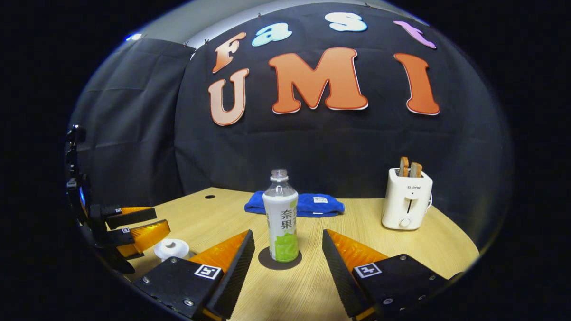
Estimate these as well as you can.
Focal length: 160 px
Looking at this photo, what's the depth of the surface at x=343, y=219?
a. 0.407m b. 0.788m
a
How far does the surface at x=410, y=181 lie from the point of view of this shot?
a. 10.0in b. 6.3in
a
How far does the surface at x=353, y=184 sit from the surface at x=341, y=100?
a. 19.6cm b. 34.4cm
b
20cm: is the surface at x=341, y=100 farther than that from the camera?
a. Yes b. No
a
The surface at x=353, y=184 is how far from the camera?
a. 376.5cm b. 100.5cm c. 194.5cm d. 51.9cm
d
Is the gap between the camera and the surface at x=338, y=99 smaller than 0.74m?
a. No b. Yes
b
